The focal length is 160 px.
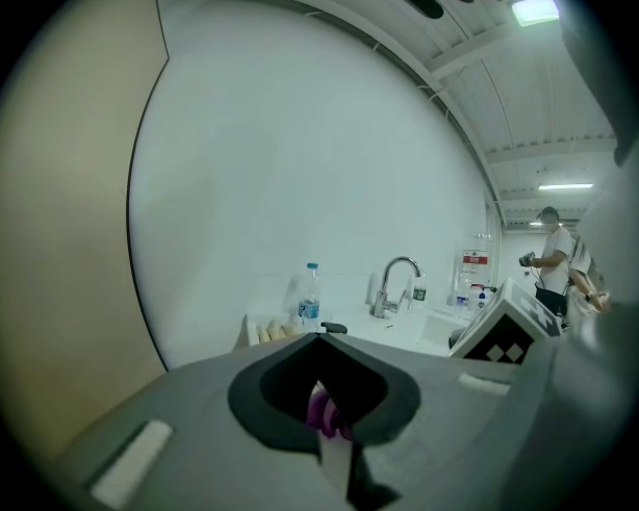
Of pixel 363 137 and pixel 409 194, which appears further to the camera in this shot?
pixel 409 194

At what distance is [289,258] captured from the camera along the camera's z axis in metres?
0.496

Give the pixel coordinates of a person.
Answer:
(551, 253)

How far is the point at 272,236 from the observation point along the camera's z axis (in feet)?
1.532

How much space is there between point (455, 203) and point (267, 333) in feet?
5.556

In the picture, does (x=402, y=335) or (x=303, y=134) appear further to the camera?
(x=402, y=335)

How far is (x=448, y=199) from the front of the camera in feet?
3.403

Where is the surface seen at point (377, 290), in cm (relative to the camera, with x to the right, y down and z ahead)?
(26.3, 16.2, 68.5)

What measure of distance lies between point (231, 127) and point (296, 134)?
8.69 inches

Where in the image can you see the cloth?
(322, 413)

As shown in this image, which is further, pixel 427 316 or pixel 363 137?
pixel 427 316

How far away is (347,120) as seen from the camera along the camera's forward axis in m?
0.563

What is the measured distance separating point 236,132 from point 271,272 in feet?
1.526

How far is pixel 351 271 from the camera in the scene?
60.9 cm

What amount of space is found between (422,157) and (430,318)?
99.5 centimetres

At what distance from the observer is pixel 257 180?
43.2cm

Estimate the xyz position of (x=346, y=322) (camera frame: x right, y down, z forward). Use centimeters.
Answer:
(9.8, 24.6, 55.0)

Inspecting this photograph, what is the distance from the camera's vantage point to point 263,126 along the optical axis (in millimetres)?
420

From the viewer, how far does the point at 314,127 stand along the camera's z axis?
1.641 feet
